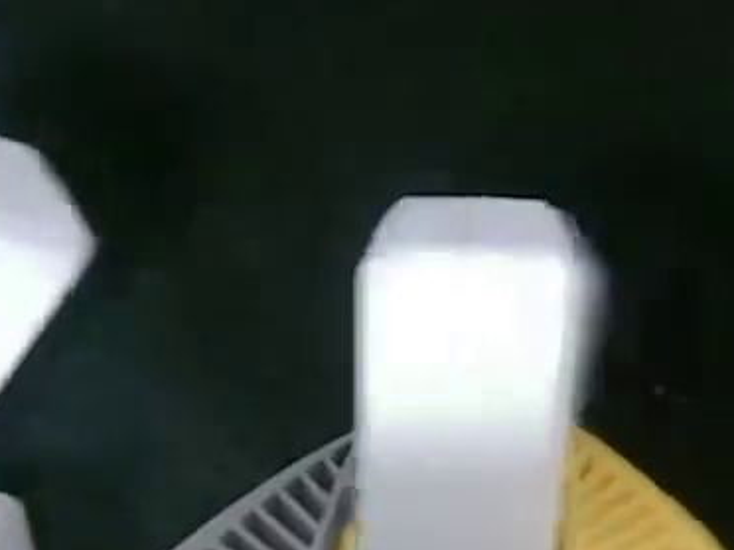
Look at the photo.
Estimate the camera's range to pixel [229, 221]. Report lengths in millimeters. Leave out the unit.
134
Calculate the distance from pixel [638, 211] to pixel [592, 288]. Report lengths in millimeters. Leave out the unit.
12
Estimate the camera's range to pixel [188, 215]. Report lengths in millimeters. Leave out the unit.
135
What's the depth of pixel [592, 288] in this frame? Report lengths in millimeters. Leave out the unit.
125
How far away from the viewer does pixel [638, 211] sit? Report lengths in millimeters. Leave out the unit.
122
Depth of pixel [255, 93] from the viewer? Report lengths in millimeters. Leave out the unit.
130
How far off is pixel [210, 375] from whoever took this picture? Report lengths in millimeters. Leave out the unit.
139
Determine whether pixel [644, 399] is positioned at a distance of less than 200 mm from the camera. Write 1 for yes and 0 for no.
1
